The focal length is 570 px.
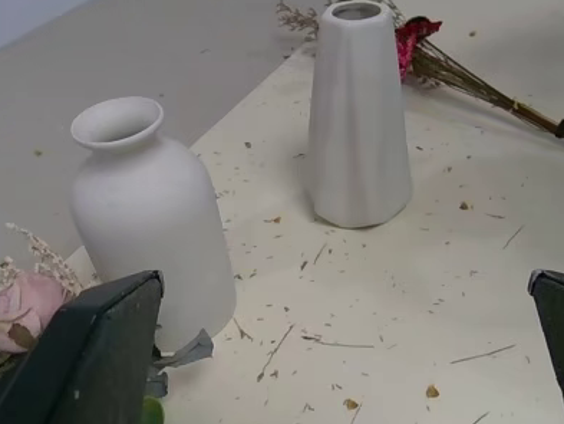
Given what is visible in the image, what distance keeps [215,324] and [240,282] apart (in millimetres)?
42

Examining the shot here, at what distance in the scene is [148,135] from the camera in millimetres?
276

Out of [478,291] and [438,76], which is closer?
[478,291]

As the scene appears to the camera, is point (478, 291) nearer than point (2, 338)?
No

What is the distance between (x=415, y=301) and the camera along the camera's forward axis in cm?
34.0

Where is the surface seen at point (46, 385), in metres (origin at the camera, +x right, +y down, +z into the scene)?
(-0.027, 0.020, 0.065)

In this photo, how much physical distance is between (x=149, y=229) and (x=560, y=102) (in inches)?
14.88

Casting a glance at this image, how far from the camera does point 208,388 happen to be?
30.8 centimetres

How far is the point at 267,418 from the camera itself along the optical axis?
291 mm

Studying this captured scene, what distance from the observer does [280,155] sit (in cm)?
47.0

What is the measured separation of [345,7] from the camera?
0.34 meters

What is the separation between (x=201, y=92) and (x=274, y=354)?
0.33 metres

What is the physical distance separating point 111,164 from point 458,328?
0.21 metres

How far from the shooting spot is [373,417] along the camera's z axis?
0.935 ft

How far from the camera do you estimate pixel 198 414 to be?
0.972ft

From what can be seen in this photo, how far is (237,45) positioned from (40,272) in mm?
423

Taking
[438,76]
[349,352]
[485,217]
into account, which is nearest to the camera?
[349,352]

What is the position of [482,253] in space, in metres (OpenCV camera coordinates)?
(0.130, 0.027, 0.363)

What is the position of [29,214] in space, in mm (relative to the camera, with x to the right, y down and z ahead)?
(-198, 3, 445)

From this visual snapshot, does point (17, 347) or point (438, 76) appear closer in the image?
point (17, 347)

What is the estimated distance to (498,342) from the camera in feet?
1.02

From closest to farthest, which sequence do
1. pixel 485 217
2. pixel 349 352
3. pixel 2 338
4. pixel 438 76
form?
pixel 2 338, pixel 349 352, pixel 485 217, pixel 438 76

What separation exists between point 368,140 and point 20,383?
0.31 metres
